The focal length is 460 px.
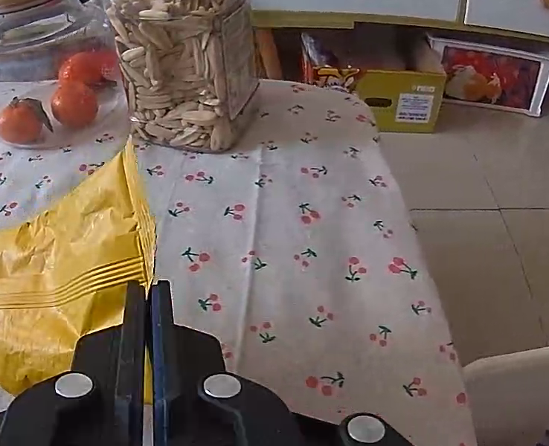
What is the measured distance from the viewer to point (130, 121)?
0.35 meters

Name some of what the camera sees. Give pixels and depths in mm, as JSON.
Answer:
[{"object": "yellow wrapper", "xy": [54, 286], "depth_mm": 140}]

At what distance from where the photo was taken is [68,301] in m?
0.14

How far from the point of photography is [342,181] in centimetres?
31.8

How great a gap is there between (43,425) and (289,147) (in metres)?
0.29

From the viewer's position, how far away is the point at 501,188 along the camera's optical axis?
31.54 inches

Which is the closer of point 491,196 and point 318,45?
point 491,196

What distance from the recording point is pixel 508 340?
1.917 feet

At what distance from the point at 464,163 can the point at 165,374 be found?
2.865 feet

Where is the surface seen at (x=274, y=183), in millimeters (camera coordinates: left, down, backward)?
(0, -26, -305)

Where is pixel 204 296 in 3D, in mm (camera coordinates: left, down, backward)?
(37, 40, -244)

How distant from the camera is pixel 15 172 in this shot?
31.0 cm

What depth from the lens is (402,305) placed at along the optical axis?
250mm

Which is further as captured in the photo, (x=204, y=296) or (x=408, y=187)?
(x=408, y=187)

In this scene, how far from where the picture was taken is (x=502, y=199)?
2.563 ft

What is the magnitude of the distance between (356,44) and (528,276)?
59.3 cm

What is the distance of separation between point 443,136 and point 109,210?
2.913ft

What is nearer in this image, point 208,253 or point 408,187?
point 208,253
